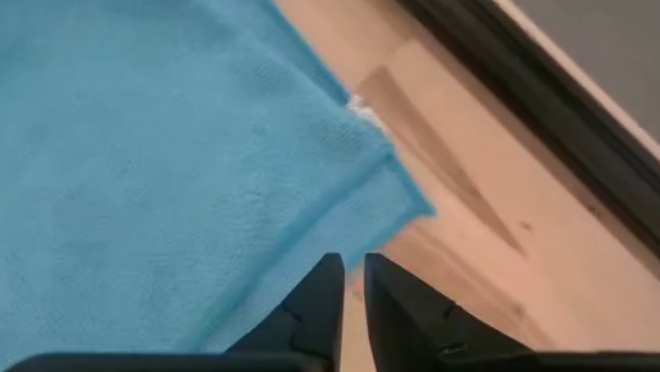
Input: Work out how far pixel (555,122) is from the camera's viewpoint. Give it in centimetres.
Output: 18.9 cm.
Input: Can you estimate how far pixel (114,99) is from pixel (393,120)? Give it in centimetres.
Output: 12.1 cm.
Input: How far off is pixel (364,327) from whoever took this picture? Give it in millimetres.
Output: 168 mm.
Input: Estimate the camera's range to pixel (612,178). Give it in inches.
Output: 7.4 in.
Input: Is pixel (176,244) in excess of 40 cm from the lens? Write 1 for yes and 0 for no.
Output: 0
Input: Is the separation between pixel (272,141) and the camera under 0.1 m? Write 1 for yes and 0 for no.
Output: 0
